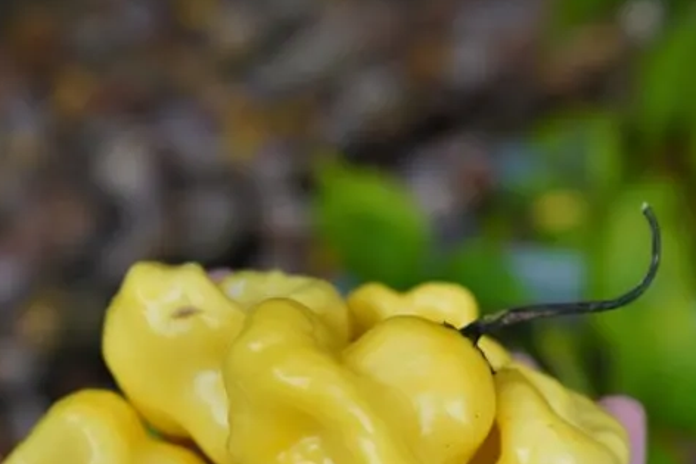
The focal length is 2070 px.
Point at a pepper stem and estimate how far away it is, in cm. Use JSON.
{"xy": [574, 305], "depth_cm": 35.4}
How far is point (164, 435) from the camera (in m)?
0.397
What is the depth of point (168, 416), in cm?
38.7
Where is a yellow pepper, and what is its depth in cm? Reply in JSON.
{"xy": [360, 427], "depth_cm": 34.3}
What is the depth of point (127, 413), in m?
0.385
